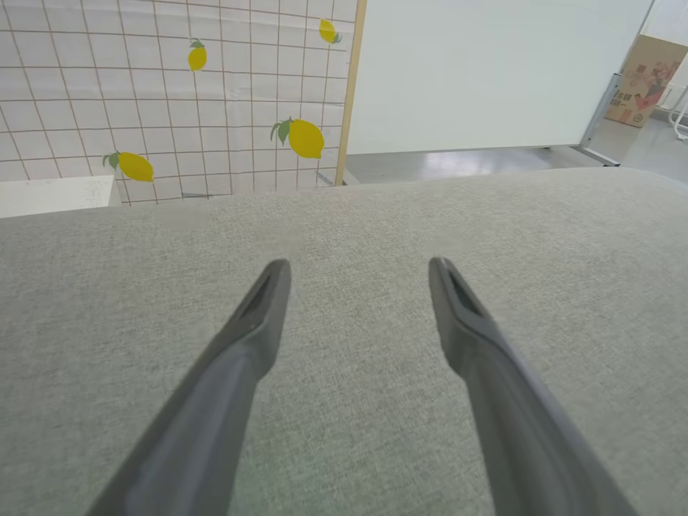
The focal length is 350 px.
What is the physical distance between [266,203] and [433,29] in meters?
0.868

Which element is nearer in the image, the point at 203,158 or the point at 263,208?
the point at 263,208

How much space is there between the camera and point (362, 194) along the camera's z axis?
274mm

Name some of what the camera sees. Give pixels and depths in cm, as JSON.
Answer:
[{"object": "white box", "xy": [30, 197], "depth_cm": 55.2}, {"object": "lemon-print grid panel", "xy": [103, 100], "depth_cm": 55.5}]

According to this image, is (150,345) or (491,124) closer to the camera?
(150,345)

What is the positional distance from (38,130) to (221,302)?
61.7 cm

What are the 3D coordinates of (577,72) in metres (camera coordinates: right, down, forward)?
(0.783, -0.621, 1.145)

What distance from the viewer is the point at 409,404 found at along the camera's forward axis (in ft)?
0.452

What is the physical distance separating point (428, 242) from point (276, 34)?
1.785 feet

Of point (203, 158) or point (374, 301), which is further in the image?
point (203, 158)

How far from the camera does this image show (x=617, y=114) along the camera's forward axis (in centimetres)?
228.6

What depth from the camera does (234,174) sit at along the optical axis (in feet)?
2.365

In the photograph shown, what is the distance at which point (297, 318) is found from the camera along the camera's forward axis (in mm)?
163

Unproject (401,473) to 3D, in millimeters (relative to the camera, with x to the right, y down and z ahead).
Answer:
(19, 71, 119)

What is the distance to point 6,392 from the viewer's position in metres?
0.119

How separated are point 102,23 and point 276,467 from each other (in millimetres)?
650

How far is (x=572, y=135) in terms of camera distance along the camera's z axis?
1.337m

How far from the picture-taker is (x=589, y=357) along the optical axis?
169 mm
